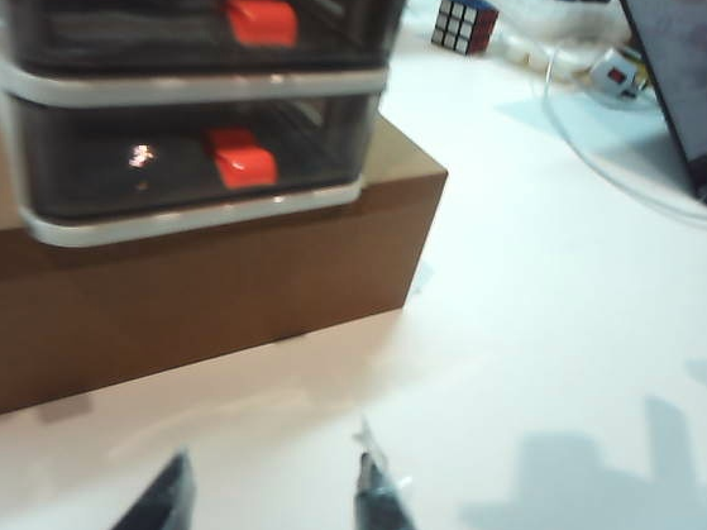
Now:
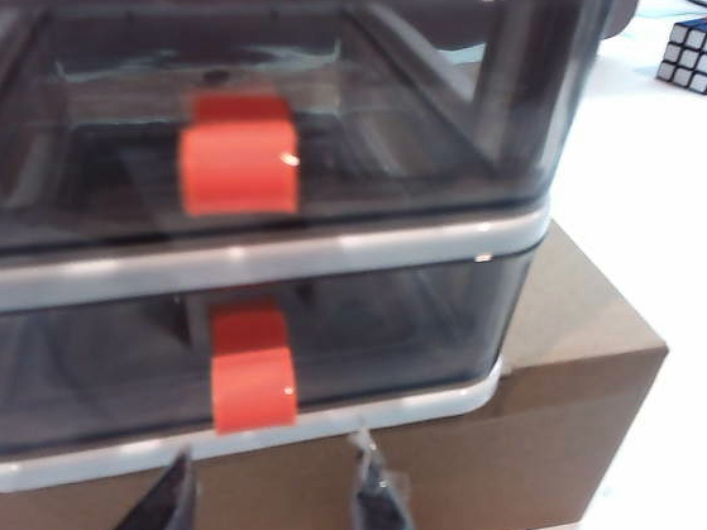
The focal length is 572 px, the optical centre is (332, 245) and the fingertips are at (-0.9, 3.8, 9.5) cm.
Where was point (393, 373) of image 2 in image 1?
[307, 174]
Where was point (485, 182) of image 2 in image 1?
[358, 52]
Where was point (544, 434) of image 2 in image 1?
[384, 231]
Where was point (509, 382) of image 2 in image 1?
[365, 193]
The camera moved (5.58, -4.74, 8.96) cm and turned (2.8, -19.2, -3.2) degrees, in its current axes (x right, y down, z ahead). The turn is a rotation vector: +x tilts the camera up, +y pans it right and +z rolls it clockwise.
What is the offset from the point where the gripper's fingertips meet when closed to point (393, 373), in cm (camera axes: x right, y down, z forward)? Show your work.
In image 1: (307, 174)
Lens distortion: small
With the camera's turn undone = (307, 174) rotated by (-2.8, 19.2, 3.2) degrees = (507, 204)
Disparity in y = 204 − 373 = -169 px
Pixels from centre = 204 − 245 = -41 px
Depth = (focal length × move down − pixels from centre × move ahead) / disparity = (572 × (-4.74) − (-41) × 8.96) / (-169) = (-2711.28 − (-367.36)) / (-169) = -2343.92 / (-169) = 13.9 cm
Right of the camera = (x − centre x) × depth / focal length = (393 − 332) × 13.9 / 572 = 1.5 cm
Down from the camera = (y − centre y) × depth / focal length = (373 − 245) × 13.9 / 572 = 3.1 cm
Offset = (right, down, depth) − fingertips = (1.5, 3.1, 13.9) − (-0.9, 3.8, 9.5) = (2.4, -0.7, 4.4) cm
Between the fingers? no
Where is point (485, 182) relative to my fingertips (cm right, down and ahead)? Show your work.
In image 1: (358, 52)
Lens distortion: small
With the camera's turn undone = (358, 52) rotated by (-2.8, 19.2, 3.2) degrees = (570, 77)
Disparity in y = 77 − 182 = -105 px
Pixels from centre = 77 − 245 = -168 px
Depth = (focal length × move down − pixels from centre × move ahead) / disparity = (572 × (-4.74) − (-168) × 8.96) / (-105) = (-2711.28 − (-1505.28)) / (-105) = -1206 / (-105) = 11.5 cm
Right of the camera = (x − centre x) × depth / focal length = (485 − 332) × 11.5 / 572 = 3.1 cm
Down from the camera = (y − centre y) × depth / focal length = (182 − 245) × 11.5 / 572 = -1.3 cm
Offset = (right, down, depth) − fingertips = (3.1, -1.3, 11.5) − (-0.9, 3.8, 9.5) = (4.0, -5.1, 2.0) cm
Between the fingers? no
